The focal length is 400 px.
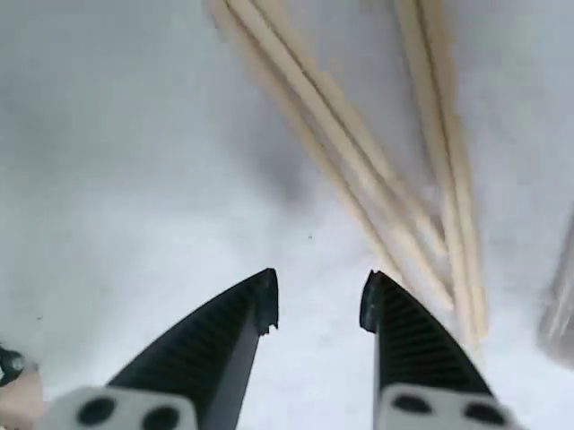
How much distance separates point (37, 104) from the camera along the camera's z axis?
0.123 meters

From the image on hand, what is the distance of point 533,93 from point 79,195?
0.152 meters

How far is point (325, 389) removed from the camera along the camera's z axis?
0.578 ft

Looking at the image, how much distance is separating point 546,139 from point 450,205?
3.8 cm

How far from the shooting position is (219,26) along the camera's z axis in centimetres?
11.8

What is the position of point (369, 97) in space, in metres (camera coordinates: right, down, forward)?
(0.023, -0.038, 0.129)

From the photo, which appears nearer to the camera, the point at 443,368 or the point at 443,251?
the point at 443,368

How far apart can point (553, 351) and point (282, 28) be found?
0.172 m

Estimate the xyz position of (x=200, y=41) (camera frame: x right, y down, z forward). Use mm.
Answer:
(-28, -51, 120)

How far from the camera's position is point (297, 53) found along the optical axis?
12.3 centimetres

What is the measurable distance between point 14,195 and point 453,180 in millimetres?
147

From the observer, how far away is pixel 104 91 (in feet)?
0.403

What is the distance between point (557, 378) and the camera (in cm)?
18.2

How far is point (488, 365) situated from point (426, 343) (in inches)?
4.15

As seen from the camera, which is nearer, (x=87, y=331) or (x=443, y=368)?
(x=443, y=368)

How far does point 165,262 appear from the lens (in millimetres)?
146

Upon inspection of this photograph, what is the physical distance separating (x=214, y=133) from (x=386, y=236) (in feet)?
0.231

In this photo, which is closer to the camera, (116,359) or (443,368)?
(443,368)

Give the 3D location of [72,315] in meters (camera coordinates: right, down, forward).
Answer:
(-0.083, 0.038, 0.152)

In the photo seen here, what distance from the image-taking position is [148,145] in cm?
13.0

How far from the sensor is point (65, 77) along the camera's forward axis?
12.0cm
